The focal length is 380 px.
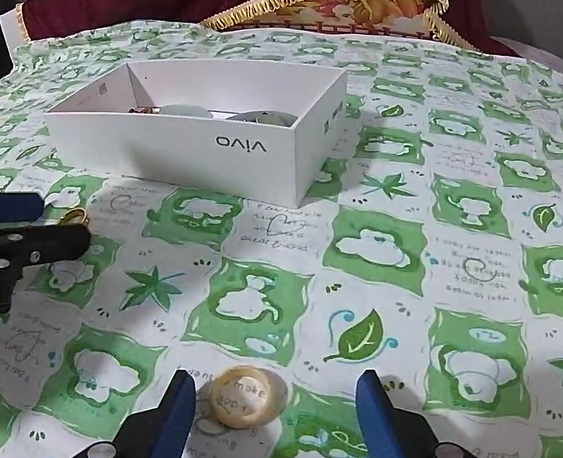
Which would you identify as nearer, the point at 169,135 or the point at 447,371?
the point at 447,371

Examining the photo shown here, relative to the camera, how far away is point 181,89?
0.284m

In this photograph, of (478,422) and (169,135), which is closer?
(478,422)

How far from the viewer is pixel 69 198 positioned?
21.4 centimetres

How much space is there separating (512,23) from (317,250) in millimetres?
766

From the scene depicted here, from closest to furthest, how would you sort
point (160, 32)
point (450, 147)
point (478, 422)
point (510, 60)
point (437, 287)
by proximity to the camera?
point (478, 422) → point (437, 287) → point (450, 147) → point (510, 60) → point (160, 32)

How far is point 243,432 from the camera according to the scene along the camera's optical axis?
10.9cm

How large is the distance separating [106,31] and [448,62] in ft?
1.619

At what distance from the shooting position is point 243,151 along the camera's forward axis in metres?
0.183

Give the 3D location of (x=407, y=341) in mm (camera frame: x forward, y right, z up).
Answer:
(133, 48, -41)

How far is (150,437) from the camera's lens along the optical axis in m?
0.074

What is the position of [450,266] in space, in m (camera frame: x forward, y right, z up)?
(0.159, 0.076, -0.015)

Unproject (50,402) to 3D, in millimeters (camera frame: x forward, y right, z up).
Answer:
(116, -90, -63)

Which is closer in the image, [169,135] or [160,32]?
[169,135]

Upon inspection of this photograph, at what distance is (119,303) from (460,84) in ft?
1.134

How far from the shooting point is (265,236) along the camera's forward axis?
17.9 centimetres

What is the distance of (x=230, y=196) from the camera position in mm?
205

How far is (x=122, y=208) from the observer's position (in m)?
0.200

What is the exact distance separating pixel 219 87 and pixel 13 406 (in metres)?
0.242

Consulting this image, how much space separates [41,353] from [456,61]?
1.521 feet

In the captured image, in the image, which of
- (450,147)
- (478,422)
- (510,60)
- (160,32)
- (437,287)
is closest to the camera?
(478,422)

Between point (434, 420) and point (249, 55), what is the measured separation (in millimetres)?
390

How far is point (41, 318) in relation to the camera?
146 millimetres
